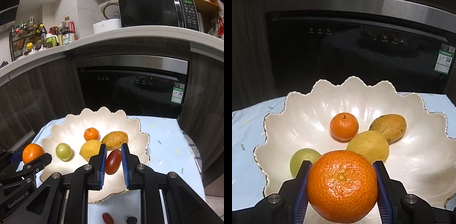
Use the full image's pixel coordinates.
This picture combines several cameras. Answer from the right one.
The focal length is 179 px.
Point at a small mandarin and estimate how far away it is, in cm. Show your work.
Pixel: (344, 126)
Edges: (332, 137), (355, 116)
Apparent span = √((355 - 332)² + (137 - 116)²) = 31 px
Physical span ≈ 5.0 cm
Distance = focal length · physical span / apparent span = 179 · 5.0 / 31 = 28.9 cm
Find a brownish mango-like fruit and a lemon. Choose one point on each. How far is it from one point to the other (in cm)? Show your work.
Brownish mango-like fruit: at (388, 128), depth ≈ 27.9 cm
Lemon: at (368, 146), depth ≈ 22.8 cm
Offset across the image ≈ 4.5 cm
Depth offset = 27.9 - 22.8 = 5.1 cm
Total distance = √(offset across the image² + depth offset²) = √(4.5² + 5.1²) = 6.8 cm
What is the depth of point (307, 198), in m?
0.097
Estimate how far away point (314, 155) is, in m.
0.220
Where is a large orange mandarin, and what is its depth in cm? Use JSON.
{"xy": [342, 186], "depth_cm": 8.8}
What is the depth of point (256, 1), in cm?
44.1
